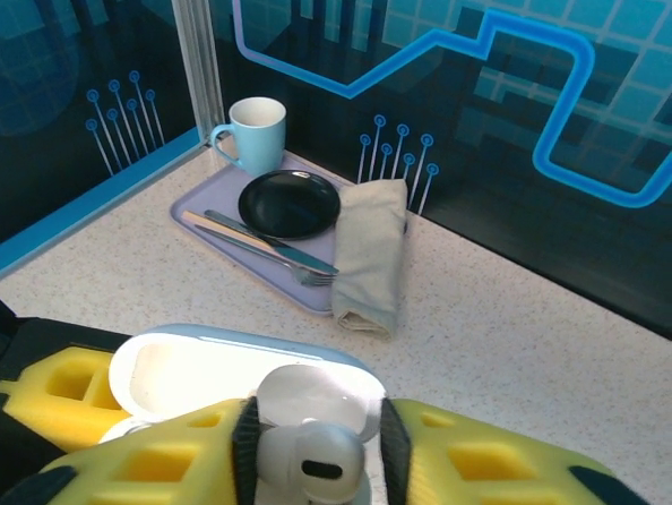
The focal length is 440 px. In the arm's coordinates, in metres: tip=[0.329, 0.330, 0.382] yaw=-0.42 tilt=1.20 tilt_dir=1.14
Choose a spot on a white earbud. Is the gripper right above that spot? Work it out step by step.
White earbud: pixel (313, 458)
Going straight down, the gripper lands at: (318, 421)
Error right in the picture ≈ -0.001 m
Error up in the picture ≈ -0.007 m
Picture right, in the arm's axes = (cos(yaw), sin(yaw)) = (cos(-0.42), sin(-0.42)) = (0.913, -0.408)
Picture up, in the arm's axes = (-sin(yaw), cos(yaw)) = (0.408, 0.913)
Move = error right * picture right + error up * picture up = -0.001 * (0.913, -0.408) + (-0.007) * (0.408, 0.913) = (-0.004, -0.006) m
Target = tip + move = (0.329, 0.330) + (-0.004, -0.006) = (0.325, 0.324) m
Length of the move = sqrt((-0.004)^2 + (-0.006)^2) = 0.007 m
Lined up (within 0.02 m)? 0.007 < 0.02, so yes
